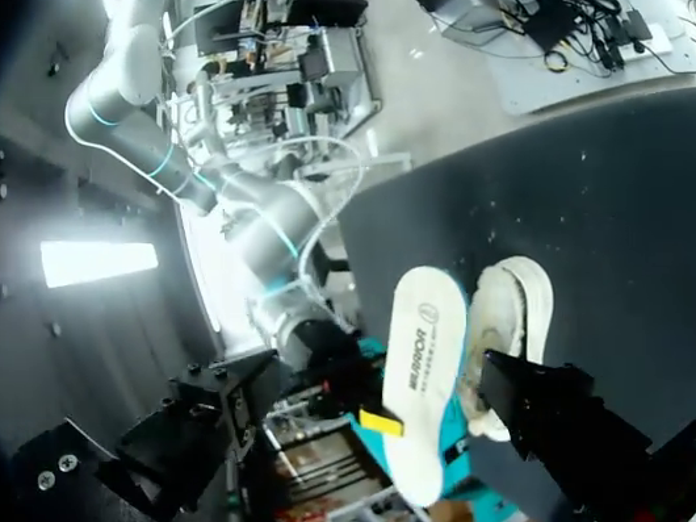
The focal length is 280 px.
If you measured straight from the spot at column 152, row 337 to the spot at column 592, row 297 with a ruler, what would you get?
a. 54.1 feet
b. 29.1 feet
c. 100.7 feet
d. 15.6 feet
d.

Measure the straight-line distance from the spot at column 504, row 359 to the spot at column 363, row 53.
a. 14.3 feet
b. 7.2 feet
b.

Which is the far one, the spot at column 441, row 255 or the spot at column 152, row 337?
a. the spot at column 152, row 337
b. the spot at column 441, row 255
a.

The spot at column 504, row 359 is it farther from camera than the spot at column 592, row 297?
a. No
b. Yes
a.

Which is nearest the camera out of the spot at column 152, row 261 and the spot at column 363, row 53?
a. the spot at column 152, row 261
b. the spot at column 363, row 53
b.

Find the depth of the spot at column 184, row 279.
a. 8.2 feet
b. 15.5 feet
b.

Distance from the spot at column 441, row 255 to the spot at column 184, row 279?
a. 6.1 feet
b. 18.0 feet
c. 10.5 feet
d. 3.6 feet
b.

